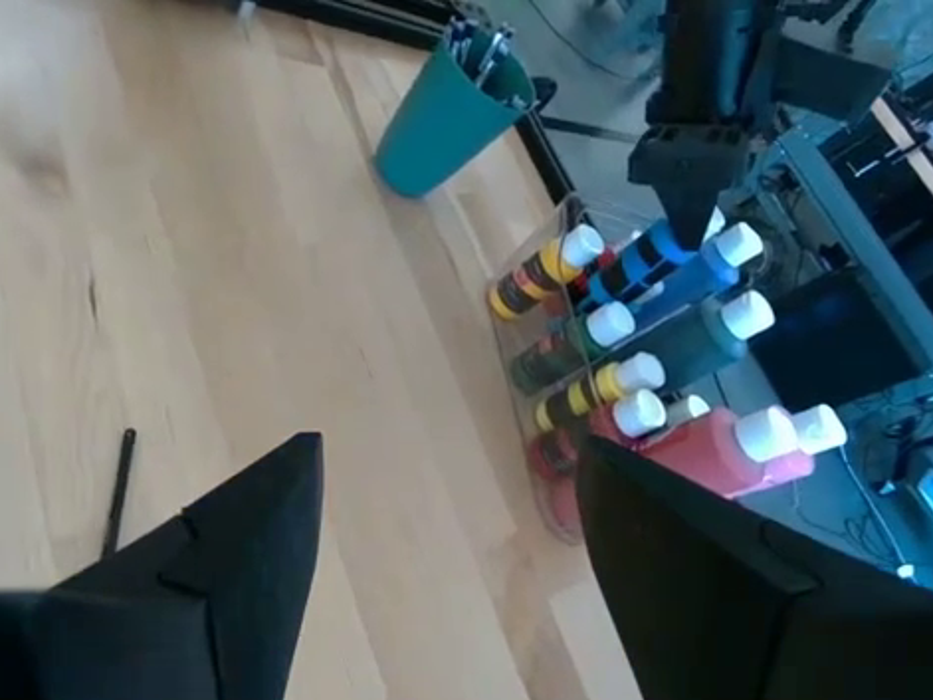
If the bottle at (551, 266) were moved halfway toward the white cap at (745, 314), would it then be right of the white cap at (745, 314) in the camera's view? no
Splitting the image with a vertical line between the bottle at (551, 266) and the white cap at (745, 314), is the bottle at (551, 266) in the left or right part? left
